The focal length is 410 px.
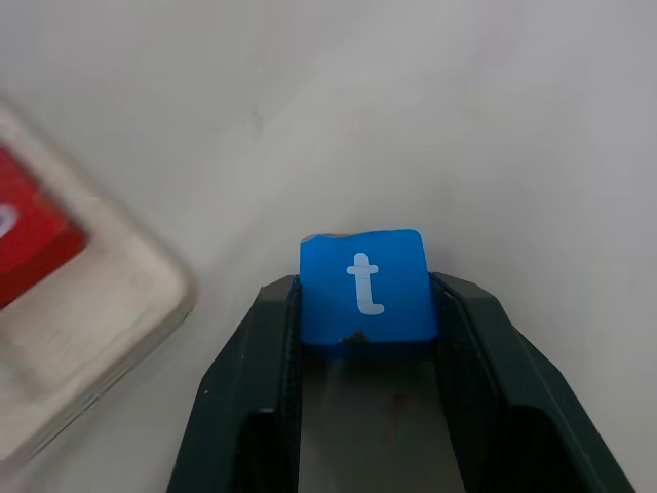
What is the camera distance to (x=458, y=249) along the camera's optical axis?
0.11 meters

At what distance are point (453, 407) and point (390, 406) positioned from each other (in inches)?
0.87

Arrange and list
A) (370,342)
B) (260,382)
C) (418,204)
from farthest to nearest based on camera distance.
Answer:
(418,204)
(370,342)
(260,382)

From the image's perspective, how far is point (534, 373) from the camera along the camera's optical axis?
0.06 meters

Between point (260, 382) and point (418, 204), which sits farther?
point (418, 204)

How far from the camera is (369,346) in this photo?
86mm

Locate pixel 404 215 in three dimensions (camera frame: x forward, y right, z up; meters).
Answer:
(0.119, 0.024, 0.009)

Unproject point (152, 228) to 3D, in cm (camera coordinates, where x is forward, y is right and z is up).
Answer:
(11.5, -4.9, 0.5)

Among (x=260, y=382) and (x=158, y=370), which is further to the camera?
(x=158, y=370)

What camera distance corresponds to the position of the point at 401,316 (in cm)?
8.7

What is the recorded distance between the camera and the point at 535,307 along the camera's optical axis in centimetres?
10.4

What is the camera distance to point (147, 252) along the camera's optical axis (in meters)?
0.11

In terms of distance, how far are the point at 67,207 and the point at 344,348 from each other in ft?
0.31

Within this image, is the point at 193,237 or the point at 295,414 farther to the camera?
the point at 193,237

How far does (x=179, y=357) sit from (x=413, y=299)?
59 mm

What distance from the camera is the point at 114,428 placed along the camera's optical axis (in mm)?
92

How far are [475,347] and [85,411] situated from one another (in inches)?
3.45

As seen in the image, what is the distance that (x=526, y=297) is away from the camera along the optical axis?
0.10 m

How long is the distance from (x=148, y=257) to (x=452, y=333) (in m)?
0.08

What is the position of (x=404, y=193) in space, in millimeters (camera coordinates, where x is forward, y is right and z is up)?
(122, 24, 16)

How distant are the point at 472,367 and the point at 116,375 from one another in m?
0.08

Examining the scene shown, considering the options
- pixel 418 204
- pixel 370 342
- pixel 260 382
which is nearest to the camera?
pixel 260 382

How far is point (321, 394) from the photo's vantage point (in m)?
0.10
